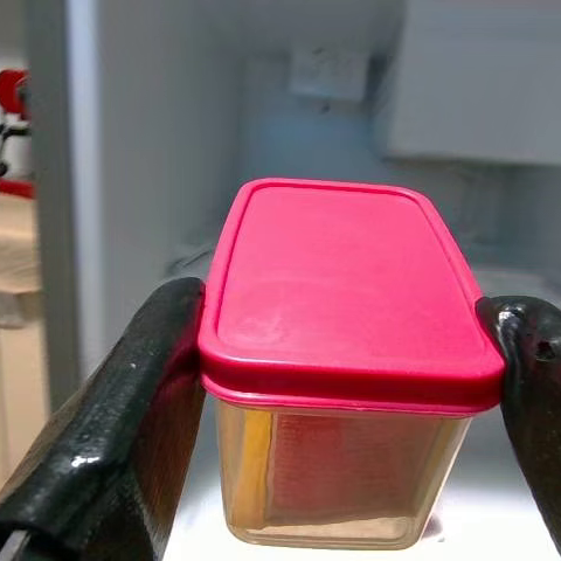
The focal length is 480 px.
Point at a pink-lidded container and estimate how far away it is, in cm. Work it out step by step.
Position in the image: (350, 359)
Opposite edges: (201, 357), (501, 374)
Apparent size = sqrt((501 - 201)^2 + (374 - 357)^2) = 300 px
True size: about 5.0 cm
Distance from the camera = focal length * true size / apparent size = 480 * 5.0 / 300 = 8.0 cm
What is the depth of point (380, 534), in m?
0.112
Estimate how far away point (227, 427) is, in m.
0.087
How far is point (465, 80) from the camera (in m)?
0.299
